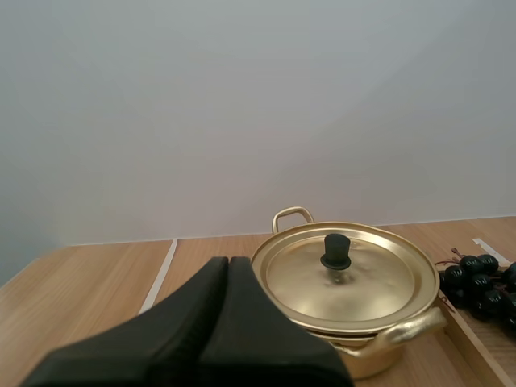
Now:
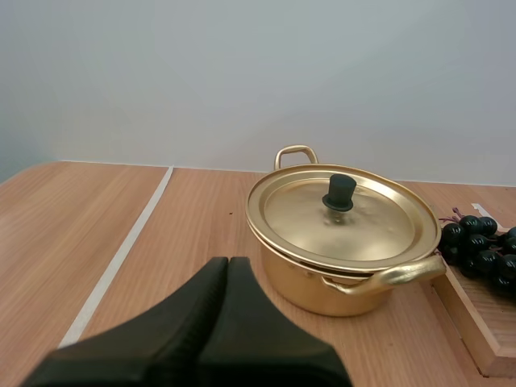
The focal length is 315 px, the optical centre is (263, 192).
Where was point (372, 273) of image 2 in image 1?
[376, 333]
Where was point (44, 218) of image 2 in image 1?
[56, 308]
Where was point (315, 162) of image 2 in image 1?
[311, 221]
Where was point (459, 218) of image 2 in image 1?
[459, 258]
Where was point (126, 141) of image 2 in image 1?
[131, 220]
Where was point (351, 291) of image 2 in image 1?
[359, 353]
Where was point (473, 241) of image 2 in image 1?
[476, 282]
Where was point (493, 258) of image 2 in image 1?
[498, 298]
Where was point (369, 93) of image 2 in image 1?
[353, 148]
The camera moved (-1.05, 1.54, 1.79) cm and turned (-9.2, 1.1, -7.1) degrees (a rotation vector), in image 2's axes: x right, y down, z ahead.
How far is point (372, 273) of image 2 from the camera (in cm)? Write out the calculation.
Match in image 1: (376, 333)
Lens distortion: small
Without the rotation = (376, 333) rotated by (9.2, -1.1, 7.1) degrees = (349, 287)
Parallax in x = 349 - 372 = -23 px
Pixels from centre = 349 - 263 = 86 px
Depth = (focal length * move right - pixels from centre * move ahead) / parallax = (315 * (-1.05) - 86 * 1.79) / (-23) = (-330.75 - 153.94) / (-23) = -484.69 / (-23) = 21.1 cm
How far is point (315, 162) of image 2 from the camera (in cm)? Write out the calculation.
Match in image 1: (311, 221)
Lens distortion: small
Without the rotation = (311, 221) rotated by (9.2, -1.1, 7.1) degrees = (304, 176)
Parallax in y = 176 - 162 = 14 px
Pixels from centre = 176 - 192 = -16 px
Depth = (focal length * move down - pixels from centre * move ahead) / parallax = (315 * 1.54 - (-16) * 1.79) / 14 = (485.1 - (-28.64)) / 14 = 513.74 / 14 = 36.7 cm
